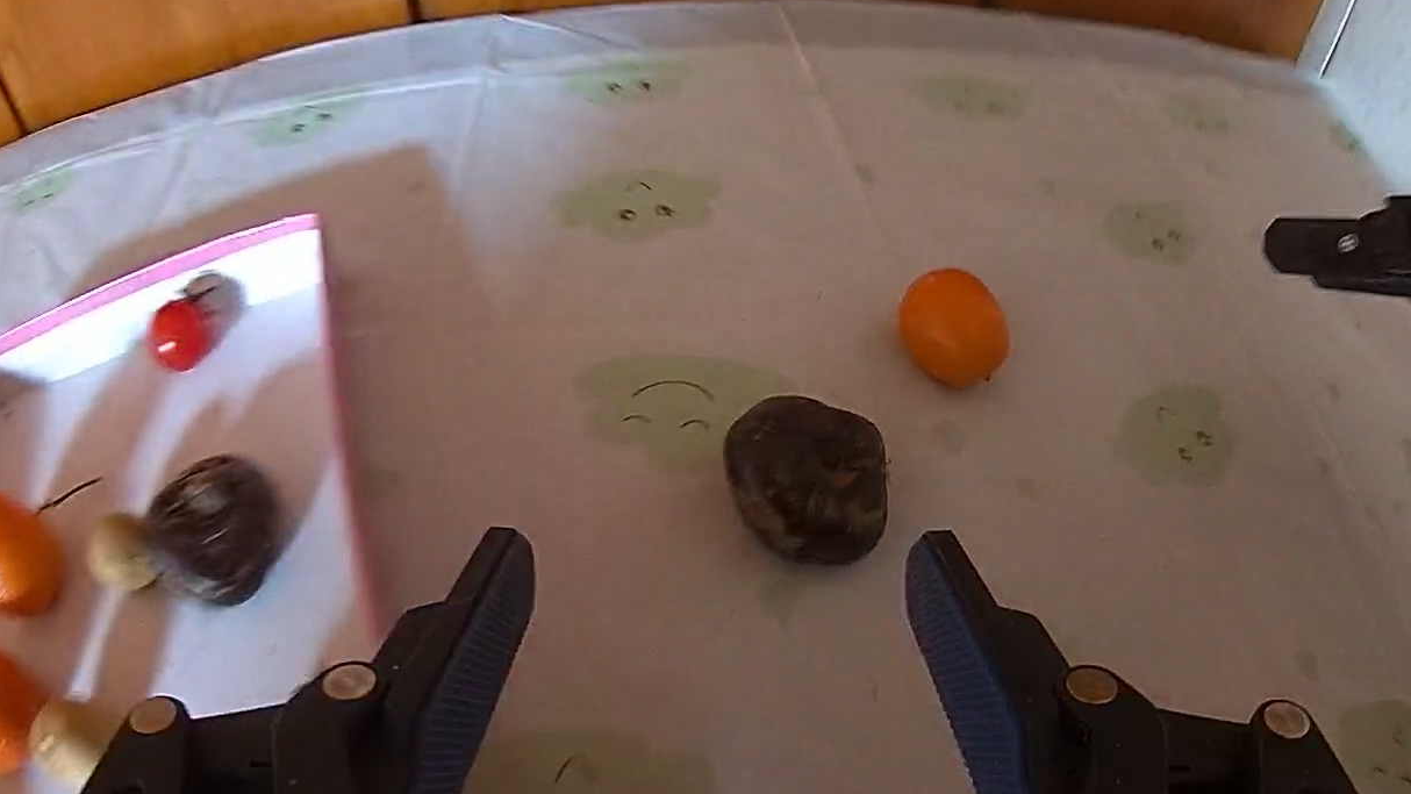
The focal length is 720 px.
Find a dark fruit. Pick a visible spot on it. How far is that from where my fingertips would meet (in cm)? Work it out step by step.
Where the fingertips would meet: at (716, 535), depth ~ 13.1 cm
Dark fruit: at (803, 465), depth ~ 17.7 cm
Forward = object depth - fingertip depth = 17.7 - 13.1 = 4.6 cm
Right of the fingertips ~ 2.2 cm
Down from the fingertips ~ -0.6 cm
Distance = sqrt(forward**2 + right**2 + down**2) = sqrt(4.6**2 + 2.2**2 + (-0.6)**2) = 5.1 cm
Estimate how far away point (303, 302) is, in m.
0.229
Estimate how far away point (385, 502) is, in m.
0.190
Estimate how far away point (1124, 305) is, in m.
0.259
